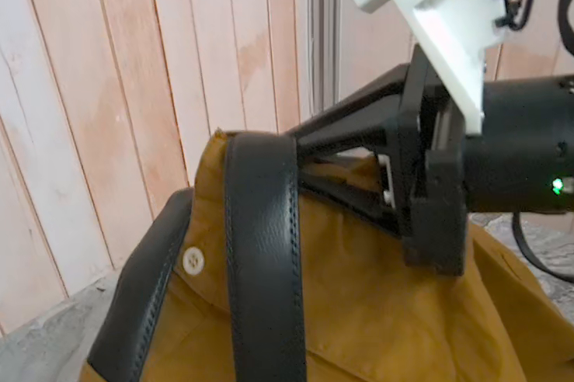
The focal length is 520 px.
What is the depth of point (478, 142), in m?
0.21
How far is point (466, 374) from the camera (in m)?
0.25
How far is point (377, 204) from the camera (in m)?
0.25
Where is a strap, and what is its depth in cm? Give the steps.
Location: (260, 179)
Opposite edges: (231, 328), (303, 324)
Span in pixels = sqrt((303 - 231)**2 + (328 - 324)**2) = 72 px
Physical span ~ 3.3 cm
Distance from the camera = focal length * physical span / span in pixels = 520 * 3.3 / 72 = 23.8 cm
